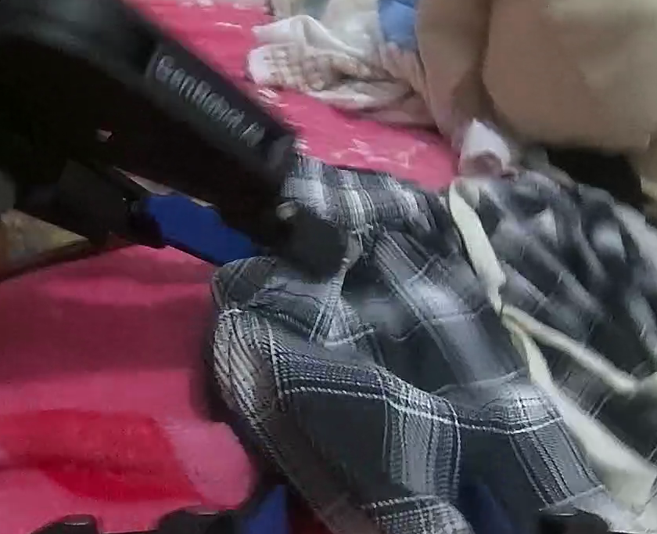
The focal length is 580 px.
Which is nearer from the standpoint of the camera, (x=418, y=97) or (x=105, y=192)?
(x=105, y=192)

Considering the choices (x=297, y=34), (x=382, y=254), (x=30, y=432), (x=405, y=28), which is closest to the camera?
(x=30, y=432)

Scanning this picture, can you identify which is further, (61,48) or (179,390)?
(179,390)

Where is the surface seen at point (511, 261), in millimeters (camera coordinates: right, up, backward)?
(90, 4, -281)

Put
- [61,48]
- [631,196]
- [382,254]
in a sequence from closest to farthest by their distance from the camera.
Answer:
[61,48]
[382,254]
[631,196]

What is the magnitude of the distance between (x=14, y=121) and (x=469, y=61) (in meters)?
0.41

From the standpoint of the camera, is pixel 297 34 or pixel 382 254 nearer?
pixel 382 254

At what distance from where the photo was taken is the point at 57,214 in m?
0.17

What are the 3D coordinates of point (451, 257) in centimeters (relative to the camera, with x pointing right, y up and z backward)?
(5.4, 0.5, -25.4)

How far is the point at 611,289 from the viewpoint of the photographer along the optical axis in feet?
0.90

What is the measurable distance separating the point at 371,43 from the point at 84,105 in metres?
0.48

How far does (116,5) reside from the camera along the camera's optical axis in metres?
0.09

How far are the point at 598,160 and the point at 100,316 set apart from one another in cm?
40.6

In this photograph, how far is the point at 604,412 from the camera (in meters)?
0.20

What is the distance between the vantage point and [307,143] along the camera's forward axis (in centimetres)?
43.5

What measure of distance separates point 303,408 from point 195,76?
7.6cm

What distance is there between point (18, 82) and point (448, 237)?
205 mm

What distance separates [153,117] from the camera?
4.06 inches

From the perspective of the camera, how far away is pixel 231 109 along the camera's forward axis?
0.11 meters

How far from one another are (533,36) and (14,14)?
398 millimetres

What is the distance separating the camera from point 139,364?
18.9cm

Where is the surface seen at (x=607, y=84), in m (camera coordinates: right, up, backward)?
(0.195, 0.137, -0.374)

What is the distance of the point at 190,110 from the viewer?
105 mm
